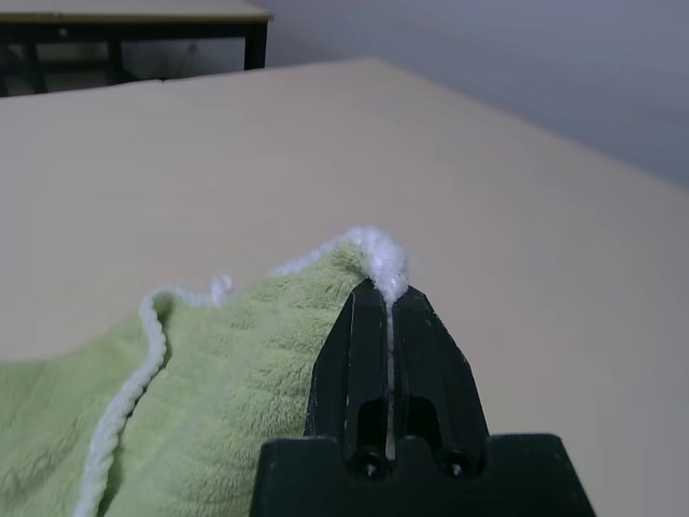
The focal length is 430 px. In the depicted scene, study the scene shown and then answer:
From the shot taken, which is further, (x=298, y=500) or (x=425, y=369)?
(x=425, y=369)

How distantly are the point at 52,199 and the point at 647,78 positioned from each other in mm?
1191

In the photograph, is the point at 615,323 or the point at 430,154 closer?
the point at 615,323

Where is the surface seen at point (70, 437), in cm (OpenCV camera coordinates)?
(-13.7, 8.6, 21.0)

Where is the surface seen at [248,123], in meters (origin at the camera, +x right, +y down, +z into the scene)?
(-0.146, -0.217, 0.644)

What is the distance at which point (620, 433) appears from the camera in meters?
0.335

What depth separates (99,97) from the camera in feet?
2.053

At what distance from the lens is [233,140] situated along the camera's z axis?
59.5 cm

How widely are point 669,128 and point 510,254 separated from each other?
773 mm

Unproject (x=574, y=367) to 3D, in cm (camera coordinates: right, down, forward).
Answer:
(20.6, 9.1, 38.0)

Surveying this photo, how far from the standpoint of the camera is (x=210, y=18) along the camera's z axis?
1.151 meters

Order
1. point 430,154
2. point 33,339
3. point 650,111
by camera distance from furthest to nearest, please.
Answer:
point 650,111, point 430,154, point 33,339

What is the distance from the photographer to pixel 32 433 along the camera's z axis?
0.215 metres

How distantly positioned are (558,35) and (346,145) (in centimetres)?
81.2

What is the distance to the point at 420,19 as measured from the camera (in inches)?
53.43

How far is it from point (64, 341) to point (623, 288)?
1.835ft

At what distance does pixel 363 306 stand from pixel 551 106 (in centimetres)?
124.4

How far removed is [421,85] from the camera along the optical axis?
38.11 inches

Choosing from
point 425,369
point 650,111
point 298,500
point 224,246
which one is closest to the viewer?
point 298,500

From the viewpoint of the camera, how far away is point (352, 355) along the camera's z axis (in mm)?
93

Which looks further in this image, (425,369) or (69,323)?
(69,323)

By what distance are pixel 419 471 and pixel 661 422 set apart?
393 millimetres

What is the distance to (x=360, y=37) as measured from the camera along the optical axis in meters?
1.555
